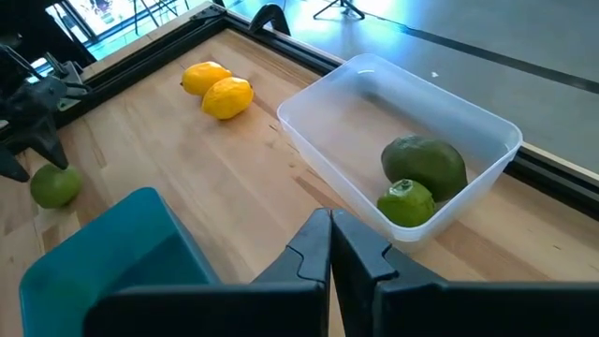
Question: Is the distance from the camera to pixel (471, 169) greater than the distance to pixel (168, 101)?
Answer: no

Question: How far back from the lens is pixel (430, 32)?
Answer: approximately 1.907 m

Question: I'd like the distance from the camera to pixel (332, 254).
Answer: approximately 0.085 m

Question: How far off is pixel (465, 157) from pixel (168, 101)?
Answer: approximately 0.434 m

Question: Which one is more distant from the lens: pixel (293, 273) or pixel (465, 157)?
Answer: pixel (465, 157)

